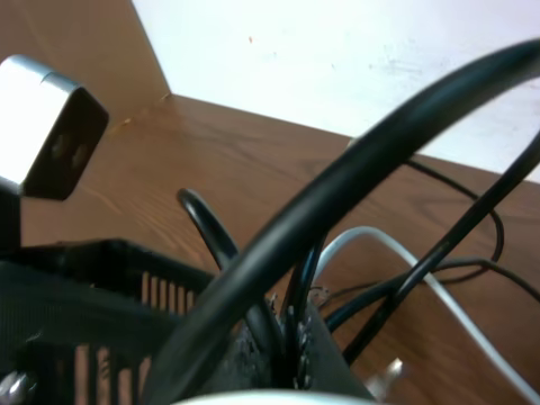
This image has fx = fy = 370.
From the camera's viewpoint, the closer of point 522,222 and point 404,199 is point 522,222.
From the camera's viewpoint, the closer of point 487,109 and point 156,263 is point 156,263.
From the camera's viewpoint, the closer of point 338,95 and point 8,218 is point 8,218.
In camera coordinates, point 50,232 has a depth of 66 centimeters.
Going straight from point 8,218 to point 338,95 covers 57 centimeters.
